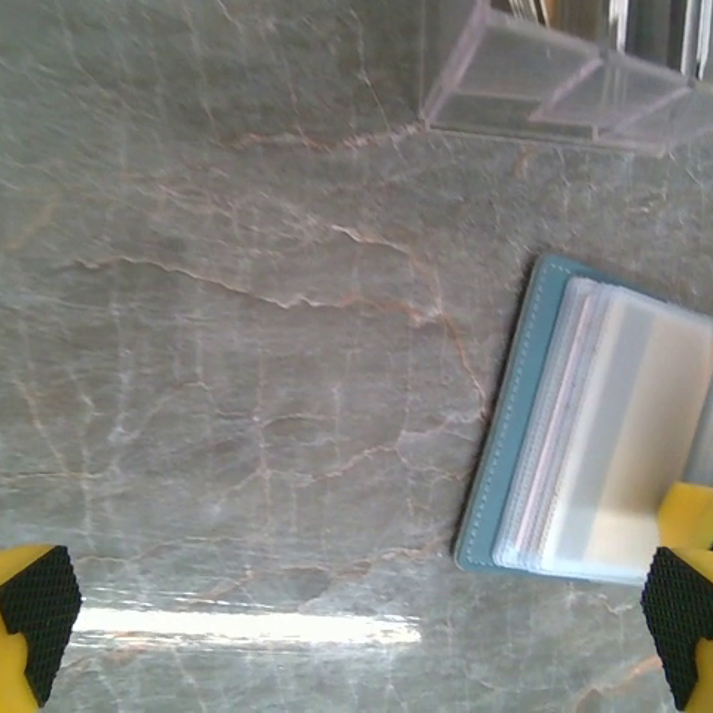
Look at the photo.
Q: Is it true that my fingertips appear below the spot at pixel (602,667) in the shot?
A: no
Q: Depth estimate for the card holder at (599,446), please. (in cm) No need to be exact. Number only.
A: 19
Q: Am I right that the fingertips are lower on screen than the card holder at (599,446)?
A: yes
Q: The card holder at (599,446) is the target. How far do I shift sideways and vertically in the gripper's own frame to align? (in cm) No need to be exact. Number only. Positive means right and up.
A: [+8, -4]
